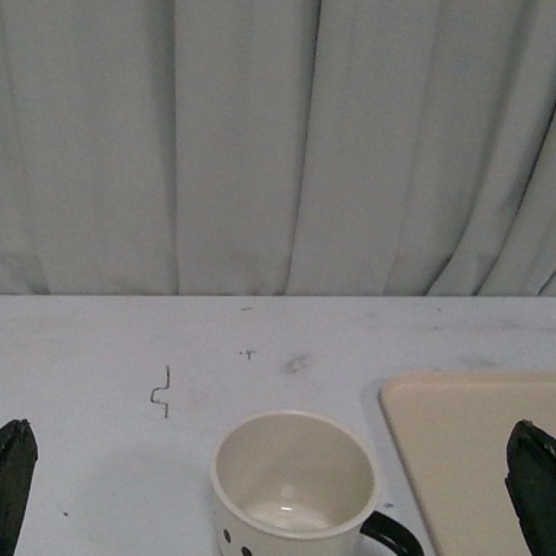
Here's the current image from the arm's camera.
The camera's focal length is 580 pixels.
> In this picture, how far from the camera is the mug?
about 37.7 cm
> Give the two-axis move, ignoring depth, that centers the gripper on the mug.
right by 5.0 cm, down by 21.7 cm
